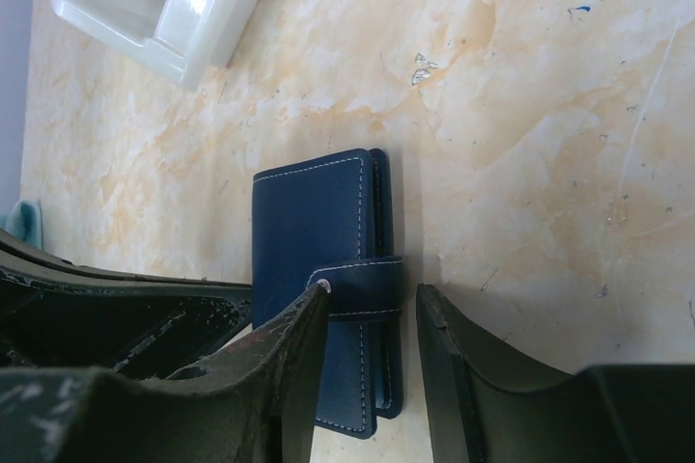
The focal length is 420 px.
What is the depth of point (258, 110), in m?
0.227
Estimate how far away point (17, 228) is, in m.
0.486
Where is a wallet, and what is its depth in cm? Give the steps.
Pixel: (320, 198)
Edge pixels: (324, 156), (333, 429)
Apparent size = sqrt((333 - 324)^2 + (429 - 156)^2) = 273 px
Physical size ≈ 10.4 cm
Distance from the camera = focal length * physical size / apparent size = 420 * 10.4 / 273 = 16.0 cm
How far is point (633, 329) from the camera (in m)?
0.112
